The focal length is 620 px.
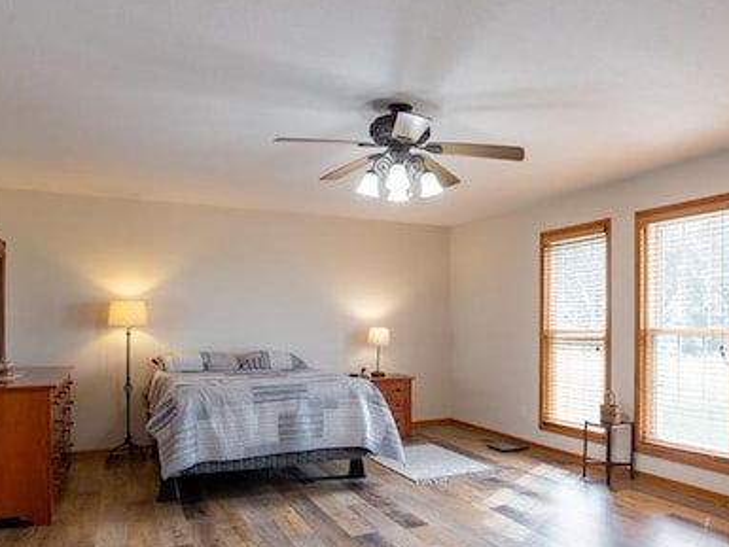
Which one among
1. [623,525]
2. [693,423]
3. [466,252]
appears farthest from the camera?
[466,252]

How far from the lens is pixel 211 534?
3562mm

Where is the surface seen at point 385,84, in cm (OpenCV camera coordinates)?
(11, -90, 305)

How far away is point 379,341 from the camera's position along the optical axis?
649cm

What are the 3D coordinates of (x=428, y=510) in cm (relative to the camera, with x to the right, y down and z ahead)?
(42, 154, 388)

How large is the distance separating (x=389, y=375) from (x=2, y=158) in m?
3.84

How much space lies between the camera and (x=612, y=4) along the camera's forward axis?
220 centimetres

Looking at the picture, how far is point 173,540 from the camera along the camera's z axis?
11.5 ft

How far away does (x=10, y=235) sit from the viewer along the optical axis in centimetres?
581

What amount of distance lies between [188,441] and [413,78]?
2.73 m

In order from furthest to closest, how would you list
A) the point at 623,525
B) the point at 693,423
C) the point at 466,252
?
the point at 466,252 → the point at 693,423 → the point at 623,525

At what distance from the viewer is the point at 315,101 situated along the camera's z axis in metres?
3.30

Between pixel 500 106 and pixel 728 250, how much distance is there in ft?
6.46

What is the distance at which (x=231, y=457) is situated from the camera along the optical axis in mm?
4224

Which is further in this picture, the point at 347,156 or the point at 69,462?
the point at 69,462

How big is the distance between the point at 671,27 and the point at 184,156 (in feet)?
10.6

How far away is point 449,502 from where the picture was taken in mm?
4025

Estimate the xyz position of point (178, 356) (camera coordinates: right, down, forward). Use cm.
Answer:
(-165, 77, 579)

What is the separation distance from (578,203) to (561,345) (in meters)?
1.29

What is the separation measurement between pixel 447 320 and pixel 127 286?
3.45m

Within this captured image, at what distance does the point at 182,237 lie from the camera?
6283mm

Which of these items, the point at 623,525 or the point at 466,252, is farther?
the point at 466,252

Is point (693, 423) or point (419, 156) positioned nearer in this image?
point (419, 156)
